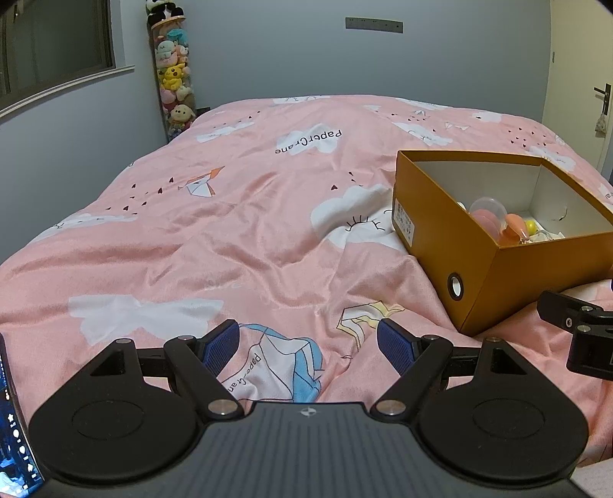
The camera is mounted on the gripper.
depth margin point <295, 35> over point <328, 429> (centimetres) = 154.7
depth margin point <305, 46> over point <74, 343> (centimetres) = 149.3
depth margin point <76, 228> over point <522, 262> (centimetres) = 10.5
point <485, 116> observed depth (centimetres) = 97.8
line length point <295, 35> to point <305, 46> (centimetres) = 11.7
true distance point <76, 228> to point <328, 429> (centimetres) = 40.7
